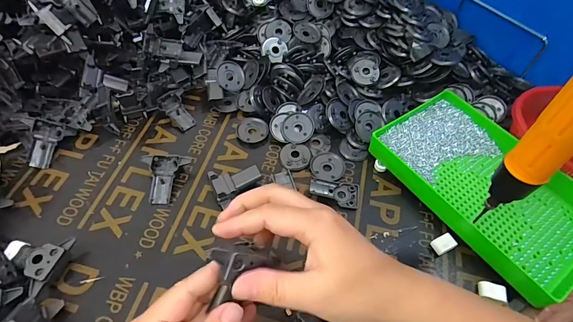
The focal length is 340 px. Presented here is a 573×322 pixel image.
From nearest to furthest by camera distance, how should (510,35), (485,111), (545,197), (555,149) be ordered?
(555,149) → (545,197) → (485,111) → (510,35)

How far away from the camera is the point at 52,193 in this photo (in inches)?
15.78

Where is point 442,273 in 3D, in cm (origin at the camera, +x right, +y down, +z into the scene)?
(16.6, 11.9, 36.5)

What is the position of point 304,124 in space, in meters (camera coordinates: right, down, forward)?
(0.025, -0.049, 0.458)

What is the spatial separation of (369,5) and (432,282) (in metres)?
0.411

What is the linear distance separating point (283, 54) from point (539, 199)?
0.379 meters

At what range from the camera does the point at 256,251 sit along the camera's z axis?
252 mm

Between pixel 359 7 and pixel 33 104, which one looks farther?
pixel 359 7

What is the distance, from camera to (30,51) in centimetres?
42.9

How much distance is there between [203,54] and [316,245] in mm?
357

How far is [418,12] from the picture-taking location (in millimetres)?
500

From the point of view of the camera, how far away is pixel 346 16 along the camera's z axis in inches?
20.97

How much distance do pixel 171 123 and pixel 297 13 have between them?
263 millimetres

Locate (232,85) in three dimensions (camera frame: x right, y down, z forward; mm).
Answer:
(-78, -109, 496)

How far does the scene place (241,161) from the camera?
440 mm

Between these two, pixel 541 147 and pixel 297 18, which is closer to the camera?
pixel 541 147

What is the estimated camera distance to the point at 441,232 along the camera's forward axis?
0.394m

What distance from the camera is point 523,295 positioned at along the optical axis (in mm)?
341

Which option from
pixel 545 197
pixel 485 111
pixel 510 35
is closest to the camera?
pixel 545 197

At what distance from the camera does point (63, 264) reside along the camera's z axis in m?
0.342

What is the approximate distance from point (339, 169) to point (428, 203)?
11.0cm

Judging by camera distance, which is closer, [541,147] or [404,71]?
[541,147]

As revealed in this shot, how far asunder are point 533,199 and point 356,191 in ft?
0.688
